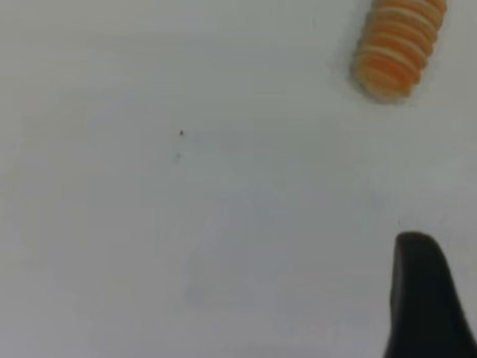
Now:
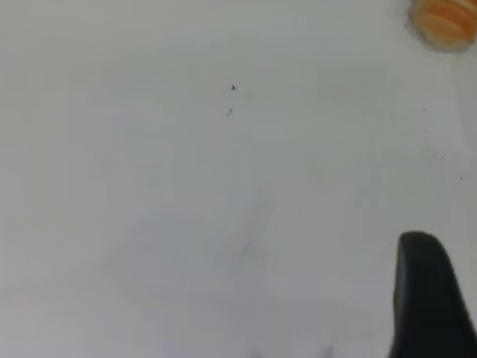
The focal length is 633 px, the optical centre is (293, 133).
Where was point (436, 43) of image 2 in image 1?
[375, 95]
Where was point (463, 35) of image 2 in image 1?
[399, 88]
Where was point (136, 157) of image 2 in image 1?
[80, 198]
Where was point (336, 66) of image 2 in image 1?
[281, 115]
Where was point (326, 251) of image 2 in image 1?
[268, 293]
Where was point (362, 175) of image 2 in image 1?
[305, 218]
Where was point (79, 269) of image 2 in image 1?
[15, 311]
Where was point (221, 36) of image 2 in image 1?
[171, 84]
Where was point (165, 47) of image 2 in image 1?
[115, 92]
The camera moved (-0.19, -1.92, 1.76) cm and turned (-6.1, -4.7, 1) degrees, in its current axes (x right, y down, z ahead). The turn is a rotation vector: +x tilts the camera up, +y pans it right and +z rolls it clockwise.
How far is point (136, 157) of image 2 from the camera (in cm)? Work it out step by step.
Match in image 1: (80, 198)
Lens distortion: small
Without the rotation = (80, 198) rotated by (6.1, 4.7, -1) degrees = (138, 133)
Disparity in y = 133 − 157 = -24 px
Pixels from centre = 133 − 133 = 0 px
Depth = (focal length × move down − pixels from centre × move ahead) / disparity = (633 × (-1.92) − 0 × 1.76) / (-24) = (-1215.36 − 0) / (-24) = -1215.36 / (-24) = 50.6 cm
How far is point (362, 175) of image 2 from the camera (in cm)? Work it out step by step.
Match in image 1: (305, 218)
Lens distortion: small
Without the rotation = (305, 218) rotated by (6.1, 4.7, -1) degrees = (358, 150)
Disparity in y = 150 − 175 = -25 px
Pixels from centre = 150 − 133 = 17 px
Depth = (focal length × move down − pixels from centre × move ahead) / disparity = (633 × (-1.92) − 17 × 1.76) / (-25) = (-1215.36 − 29.92) / (-25) = -1245.28 / (-25) = 49.8 cm
